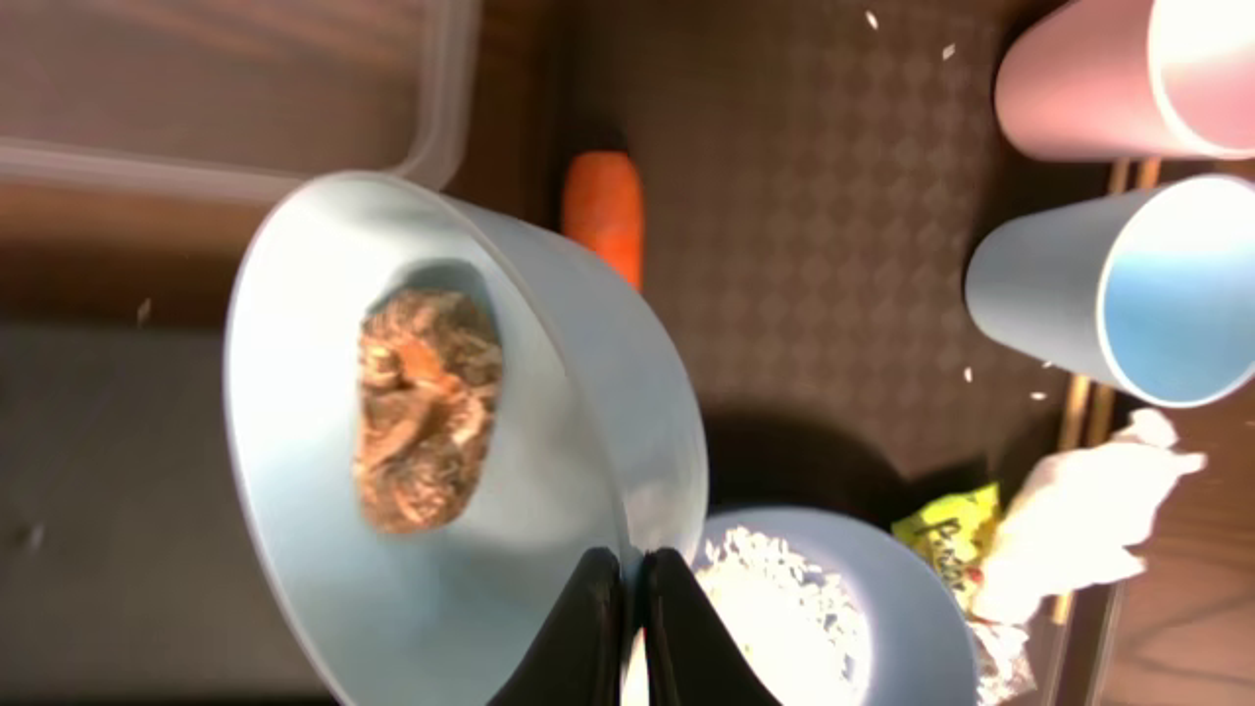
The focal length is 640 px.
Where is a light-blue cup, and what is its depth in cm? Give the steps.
Location: (1134, 291)
Endpoints: (1109, 197), (1109, 383)
Size in pixels = 383 - 197 = 186 px
Actual size ~ 6.5 cm
Distance = focal length * actual size / size in pixels = 640 * 6.5 / 186 = 22.4 cm
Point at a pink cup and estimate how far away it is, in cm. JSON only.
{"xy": [1126, 77], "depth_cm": 20.3}
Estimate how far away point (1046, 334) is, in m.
0.237
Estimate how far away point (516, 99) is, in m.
0.248
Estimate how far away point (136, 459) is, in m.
0.249
